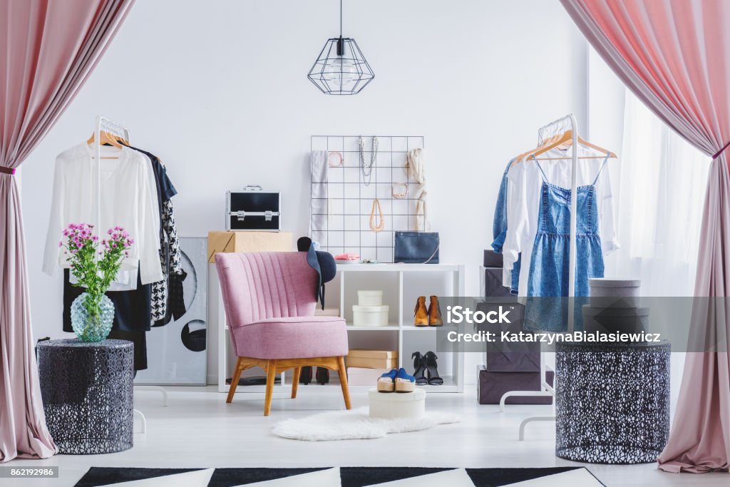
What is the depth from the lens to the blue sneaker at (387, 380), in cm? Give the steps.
Opposite edges: (390, 369), (390, 392)
True size across the line of sight ≈ 12.1 cm
Size in the image = 392 − 369 = 23 px
Focal length ≈ 730 px
Depth = focal length × true size / size in the image = 730 × 12.1 / 23 = 384.0 cm
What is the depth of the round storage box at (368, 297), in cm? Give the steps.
Opposite edges: (357, 298), (382, 298)
True size across the line of sight ≈ 16.9 cm
Size in the image = 382 − 357 = 25 px
Depth = focal length × true size / size in the image = 730 × 16.9 / 25 = 493.5 cm
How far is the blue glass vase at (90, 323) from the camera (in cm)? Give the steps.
Opposite edges: (87, 293), (87, 342)
True size across the line of sight ≈ 21.5 cm
Size in the image = 342 − 293 = 49 px
Depth = focal length × true size / size in the image = 730 × 21.5 / 49 = 320.3 cm
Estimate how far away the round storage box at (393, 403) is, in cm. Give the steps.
Opposite edges: (368, 404), (425, 403)
True size across the line of sight ≈ 29.7 cm
Size in the image = √((425 − 368)² + (404 − 403)²) = 57 px
Depth = focal length × true size / size in the image = 730 × 29.7 / 57 = 380.4 cm
